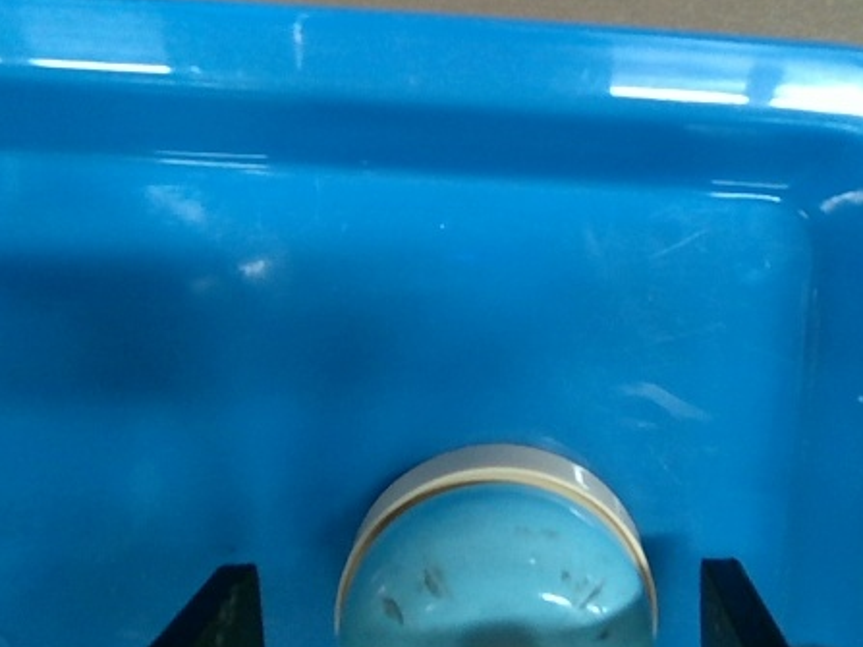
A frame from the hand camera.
<question>sideways + vertical offset from gripper axis to the tray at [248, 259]
Give it in cm. No need to be exact.</question>
<answer>You'd go 5 centimeters left and 7 centimeters up.</answer>
<question>How far is the tray from me, looking through this camera, in cm? No need to be exact.</question>
<answer>15 centimeters from the camera.</answer>
